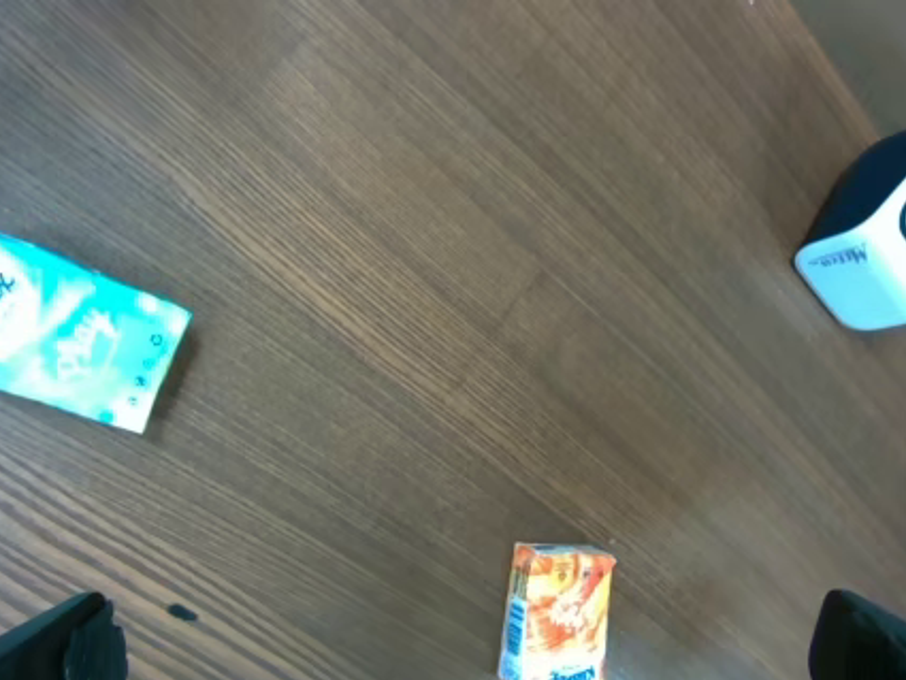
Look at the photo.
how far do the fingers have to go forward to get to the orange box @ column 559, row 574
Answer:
Still 21 centimetres.
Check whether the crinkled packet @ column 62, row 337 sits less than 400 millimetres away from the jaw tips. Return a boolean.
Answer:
true
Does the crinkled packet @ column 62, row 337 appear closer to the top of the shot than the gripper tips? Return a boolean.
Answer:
True.
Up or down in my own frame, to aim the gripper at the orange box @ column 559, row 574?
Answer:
For pointing at the orange box @ column 559, row 574, the required vertical shift in the tool frame is down.
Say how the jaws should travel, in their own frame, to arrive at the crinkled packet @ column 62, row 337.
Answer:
The gripper should go 15 centimetres left, 2 centimetres down and 16 centimetres forward.
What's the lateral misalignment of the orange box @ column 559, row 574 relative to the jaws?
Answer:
Something like 5 centimetres right.
